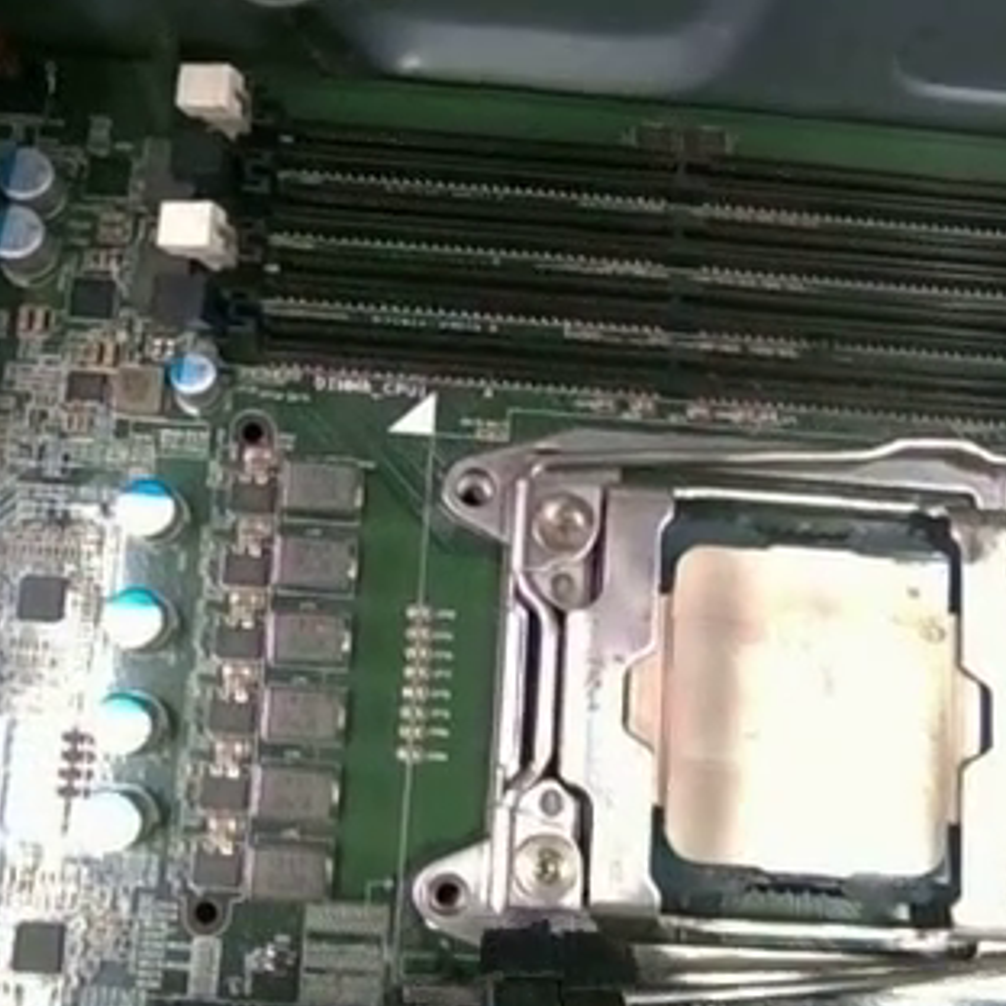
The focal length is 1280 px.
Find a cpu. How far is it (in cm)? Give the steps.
Position in the image: (807, 694)
Edges: (804, 875), (812, 547)
Apparent span = sqrt((812 - 804)^2 + (875 - 547)^2) = 328 px
Actual span ≈ 4.5 cm
Distance = focal length * actual span / apparent span = 1280 * 4.5 / 328 = 17.6 cm
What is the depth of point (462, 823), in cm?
17.8
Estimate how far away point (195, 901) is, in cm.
17.4
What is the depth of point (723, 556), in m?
0.179
